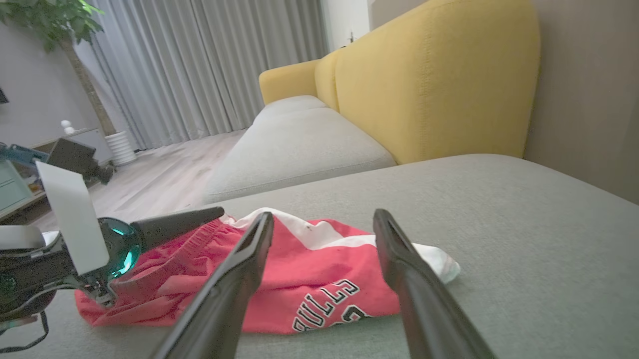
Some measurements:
* **farthest of the white ribbed pot near x=120, y=146 and pixel x=217, y=224:** The white ribbed pot near x=120, y=146.
* **the wooden floor near x=169, y=175 distance to camera:** 2.15 meters.
* **foreground pick, the tree near x=60, y=30 vs pixel x=429, y=210:** Pixel x=429, y=210.
* **greater camera distance (pixel x=448, y=185, the yellow backrest near x=434, y=85):** The yellow backrest near x=434, y=85.
* **farther item, pixel x=341, y=42 vs pixel x=113, y=77:** Pixel x=113, y=77.
* **camera proximity pixel x=430, y=72 vs pixel x=296, y=86:** Pixel x=430, y=72.
